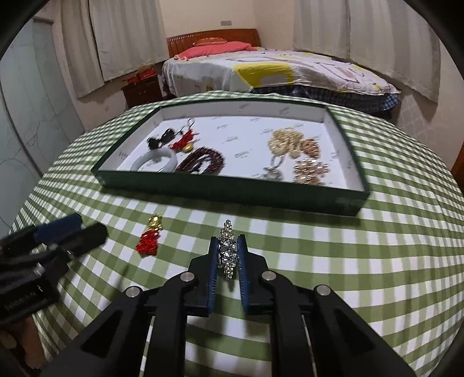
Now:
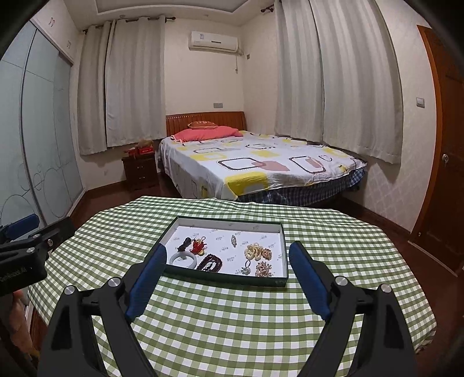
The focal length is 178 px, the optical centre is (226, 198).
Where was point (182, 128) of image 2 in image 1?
[187, 48]
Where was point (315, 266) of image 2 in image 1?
on the gripper
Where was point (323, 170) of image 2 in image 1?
[357, 81]
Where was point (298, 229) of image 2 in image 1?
[349, 123]
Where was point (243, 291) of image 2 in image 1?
[268, 222]
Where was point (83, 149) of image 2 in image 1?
[78, 92]
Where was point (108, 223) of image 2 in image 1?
[81, 144]
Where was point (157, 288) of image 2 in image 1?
[103, 221]
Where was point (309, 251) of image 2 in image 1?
[375, 157]
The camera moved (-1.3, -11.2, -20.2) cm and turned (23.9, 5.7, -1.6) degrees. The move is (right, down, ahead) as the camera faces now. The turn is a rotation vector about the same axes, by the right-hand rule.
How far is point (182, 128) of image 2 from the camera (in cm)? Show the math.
Same point in image 1: (187, 48)
Lens distortion: too large to triangulate
Depth ≈ 251.8 cm
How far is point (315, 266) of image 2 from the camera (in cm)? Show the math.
Same point in image 1: it moves with the camera, so can't triangulate
Depth ≈ 8.5 cm
